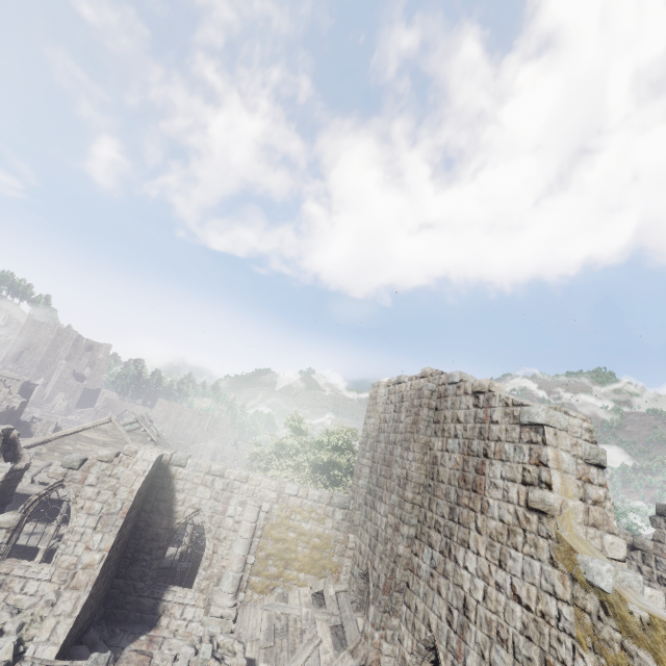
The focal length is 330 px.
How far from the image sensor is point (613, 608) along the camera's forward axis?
216 inches

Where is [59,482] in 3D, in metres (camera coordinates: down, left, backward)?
(5.90, 10.80, -13.16)

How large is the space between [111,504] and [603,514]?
1435cm

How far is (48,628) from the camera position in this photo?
30.3ft

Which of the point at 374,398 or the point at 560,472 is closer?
the point at 560,472

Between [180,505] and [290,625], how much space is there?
630 cm

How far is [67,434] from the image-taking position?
20.4 meters

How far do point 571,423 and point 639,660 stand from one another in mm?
4409

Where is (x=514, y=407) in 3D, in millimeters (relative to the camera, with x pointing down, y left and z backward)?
(1993, -4865, -8922)

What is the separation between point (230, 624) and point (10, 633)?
6804 mm

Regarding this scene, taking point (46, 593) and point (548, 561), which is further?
point (46, 593)

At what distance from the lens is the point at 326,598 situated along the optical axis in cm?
1369

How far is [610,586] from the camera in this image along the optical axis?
562cm

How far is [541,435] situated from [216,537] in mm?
13232

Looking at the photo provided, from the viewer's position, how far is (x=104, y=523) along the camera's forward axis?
1095 cm

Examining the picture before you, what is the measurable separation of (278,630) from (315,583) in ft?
8.69

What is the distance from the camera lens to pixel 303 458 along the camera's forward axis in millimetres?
24156

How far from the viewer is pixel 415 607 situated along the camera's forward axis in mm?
10000

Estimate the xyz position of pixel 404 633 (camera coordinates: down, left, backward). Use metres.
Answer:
(9.11, -2.16, -10.10)

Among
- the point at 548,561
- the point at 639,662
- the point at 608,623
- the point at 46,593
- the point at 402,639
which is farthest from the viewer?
the point at 46,593

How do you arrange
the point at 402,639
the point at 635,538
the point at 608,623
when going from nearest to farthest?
the point at 608,623 → the point at 402,639 → the point at 635,538

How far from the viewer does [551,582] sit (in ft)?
21.6

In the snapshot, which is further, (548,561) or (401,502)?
(401,502)
